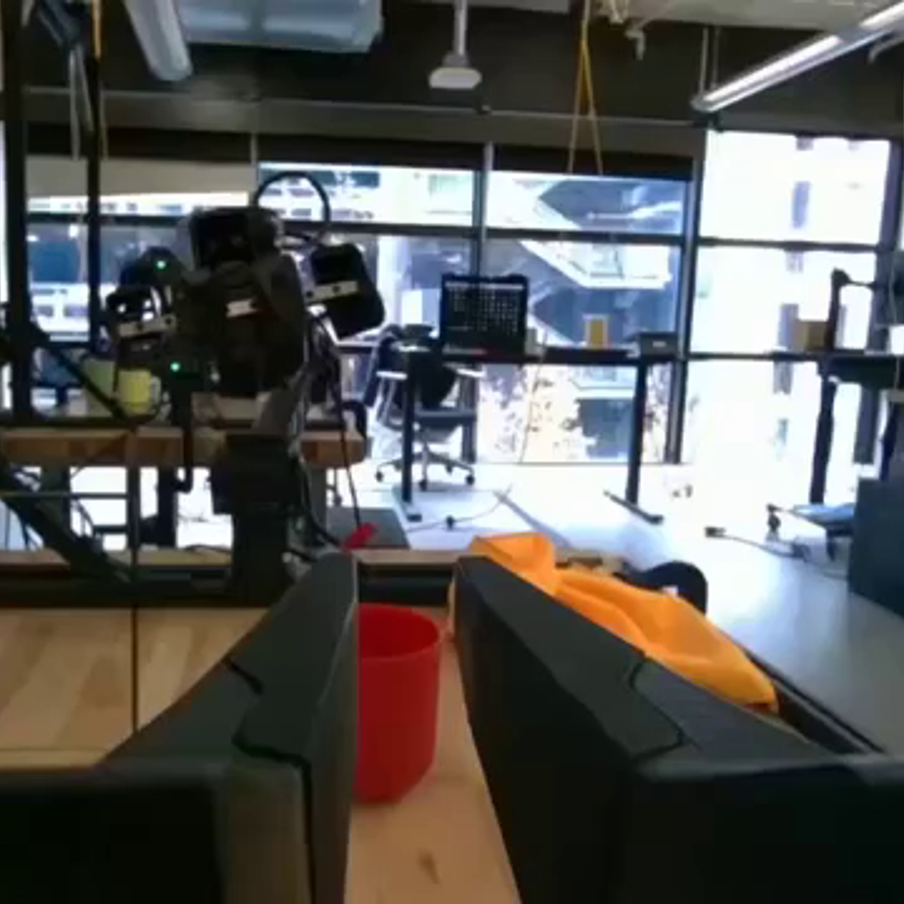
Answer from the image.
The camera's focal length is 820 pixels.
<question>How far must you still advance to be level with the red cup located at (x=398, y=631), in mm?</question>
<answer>About 342 mm, forward only.</answer>
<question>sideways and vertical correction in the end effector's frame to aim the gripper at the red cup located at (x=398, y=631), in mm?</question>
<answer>It's 19 mm right and 229 mm down in the gripper's frame.</answer>
